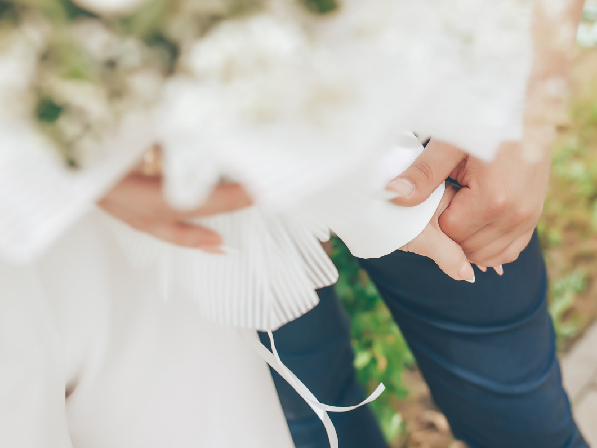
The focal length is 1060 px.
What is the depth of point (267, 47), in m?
0.605
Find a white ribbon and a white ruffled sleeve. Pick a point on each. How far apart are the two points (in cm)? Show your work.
White ribbon: pixel (309, 394), depth ≈ 97.1 cm
White ruffled sleeve: pixel (385, 214), depth ≈ 90.4 cm
Difference across the image ≈ 18.1 cm
Depth difference = 97.1 − 90.4 = 6.7 cm
Straight-line distance = √(difference across the image² + depth difference²) = √(18.1² + 6.7²) = 19.3 cm
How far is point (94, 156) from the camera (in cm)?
64.2
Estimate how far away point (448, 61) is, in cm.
67.2
